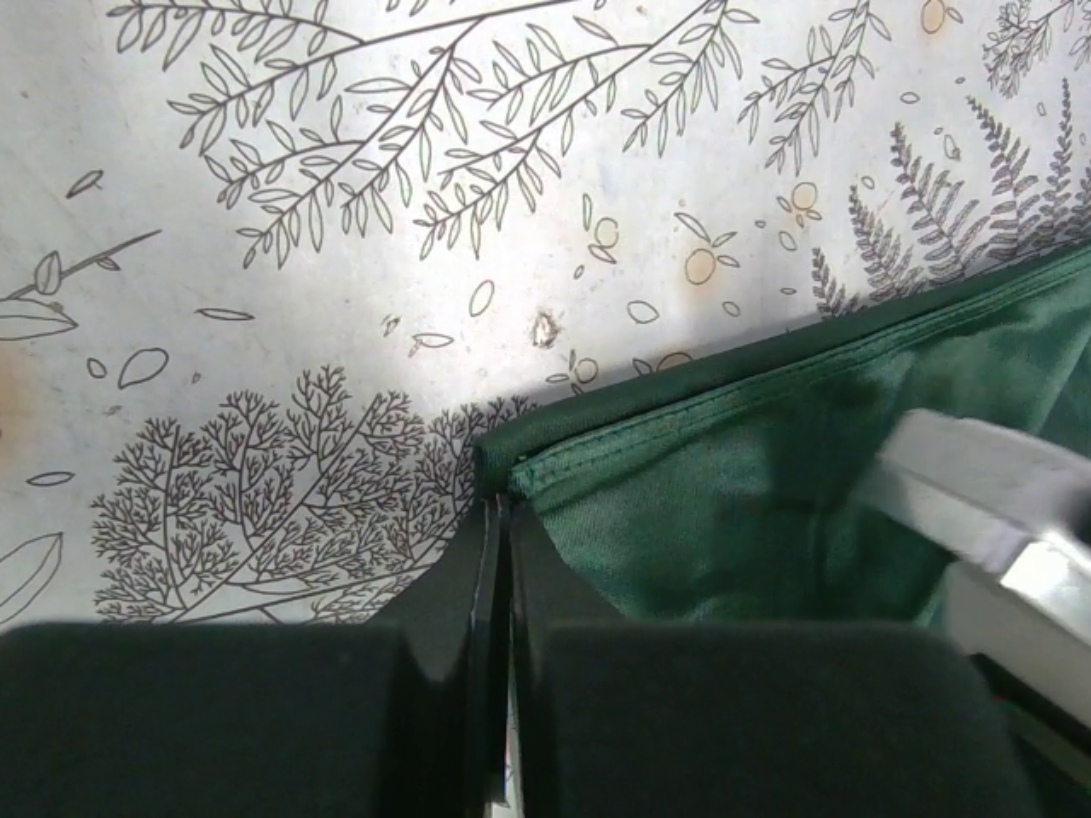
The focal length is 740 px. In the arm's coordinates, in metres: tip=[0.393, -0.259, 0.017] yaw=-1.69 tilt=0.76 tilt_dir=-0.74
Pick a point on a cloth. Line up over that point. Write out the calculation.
Cloth: pixel (686, 472)
Where the gripper would land: (495, 501)
Offset right in the image ≈ 0.050 m
Offset up in the image ≈ -0.002 m
Image right, in the arm's axes = (cos(yaw), sin(yaw)) = (cos(-1.69), sin(-1.69)) = (-0.119, -0.993)
Image up, in the arm's axes = (-sin(yaw), cos(yaw)) = (0.993, -0.119)
Move = offset right × image right + offset up × image up = 0.050 × (-0.119, -0.993) + (-0.002) × (0.993, -0.119) = (-0.008, -0.049) m
Goal = tip + move = (0.393, -0.259) + (-0.008, -0.049) = (0.385, -0.308) m
Distance to move = √((-0.008)² + (-0.049)²) = 0.050 m
Lined up to begin with (within 0.02 m)? 0.050 ≥ 0.02, so no
